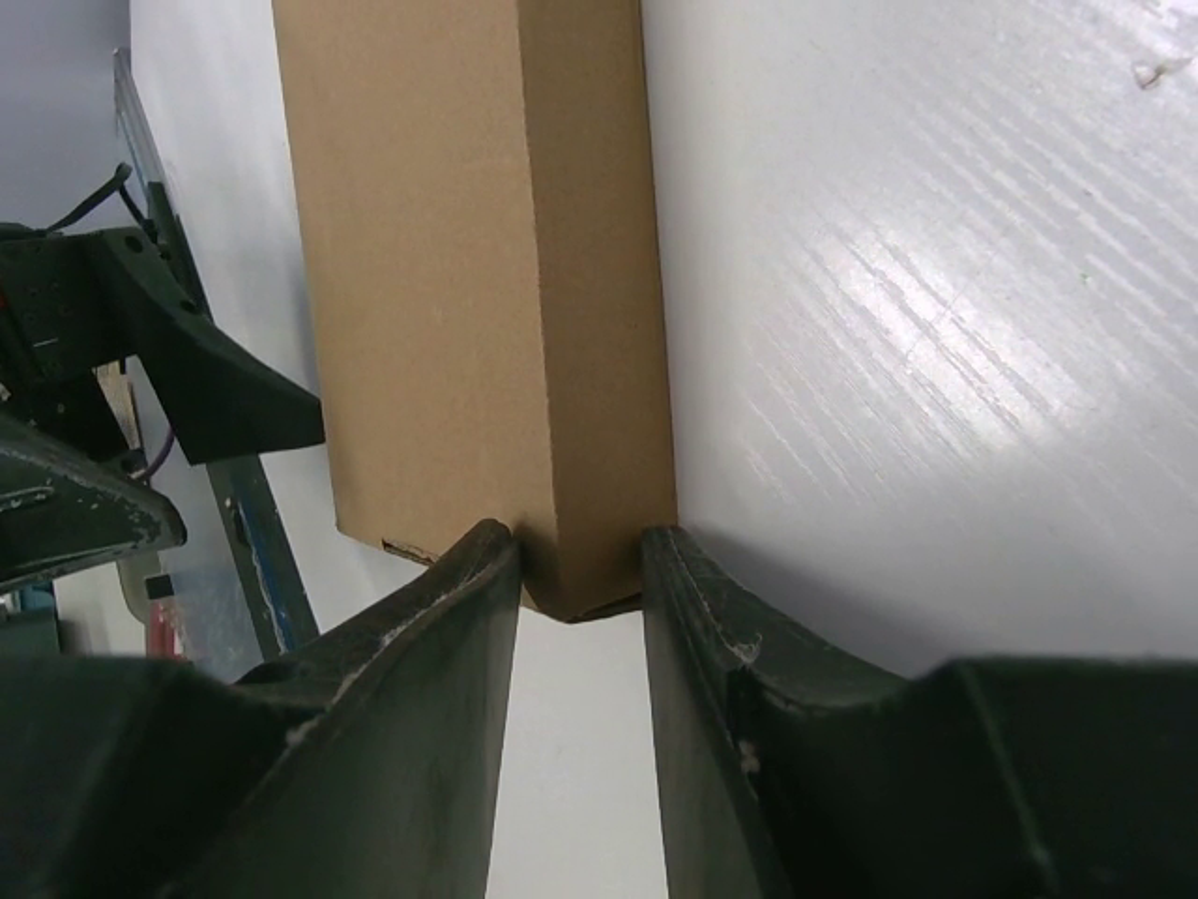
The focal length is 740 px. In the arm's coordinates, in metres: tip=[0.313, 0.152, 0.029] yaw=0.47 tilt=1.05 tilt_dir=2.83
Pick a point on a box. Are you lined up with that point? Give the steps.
Box: pixel (470, 246)
Spot straight below the gripper: (581, 535)
Gap right in the image ≈ -0.025 m
Gap up in the image ≈ 0.057 m
Image right, in the arm's axes = (cos(yaw), sin(yaw)) = (cos(0.47), sin(0.47)) = (0.892, 0.453)
Image up, in the arm's axes = (-sin(yaw), cos(yaw)) = (-0.453, 0.892)
Move = gap right × image right + gap up × image up = -0.025 × (0.892, 0.453) + 0.057 × (-0.453, 0.892) = (-0.048, 0.040) m
Target = tip + move = (0.313, 0.152) + (-0.048, 0.040) = (0.265, 0.192) m
Length of the move = √((-0.048)² + 0.040²) = 0.062 m
Lined up (within 0.02 m)? 0.062 ≥ 0.02, so no
